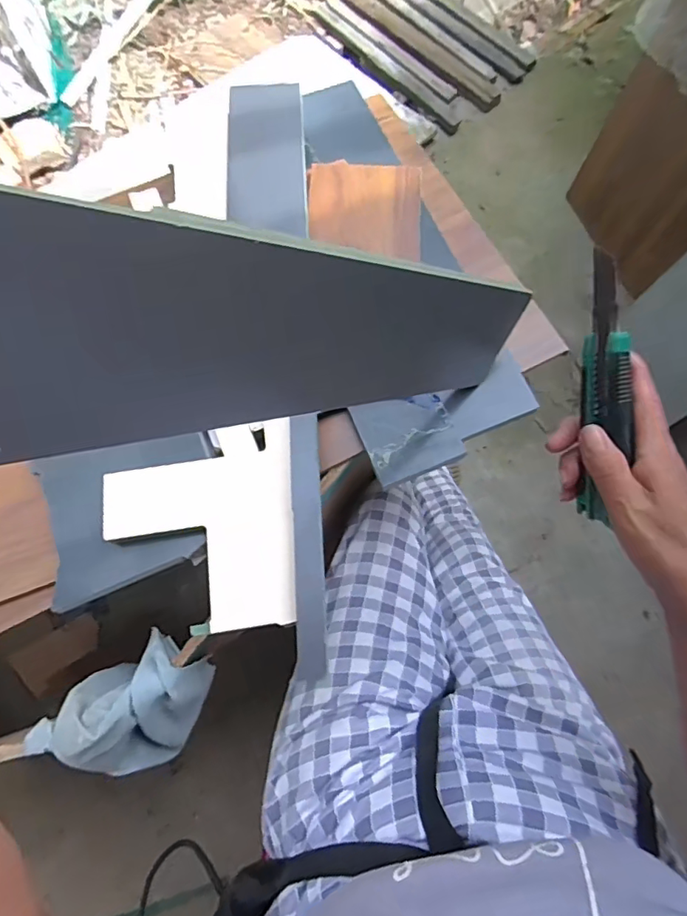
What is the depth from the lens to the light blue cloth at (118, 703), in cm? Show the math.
Edges: (28, 755), (156, 629)
Real size parallel to the image plane ~ 18.3 cm
Apparent size = sqrt((156 - 28)**2 + (755 - 629)**2) = 180 px
Focal length ~ 510 px
Depth = focal length * real size / apparent size = 510 * 18.3 / 180 = 51.9 cm
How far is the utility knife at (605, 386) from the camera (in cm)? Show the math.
Edges: (612, 261), (605, 525)
Real size parallel to the image plane ~ 16.3 cm
Apparent size = sqrt((612 - 605)**2 + (525 - 261)**2) = 264 px
Depth = focal length * real size / apparent size = 510 * 16.3 / 264 = 31.5 cm
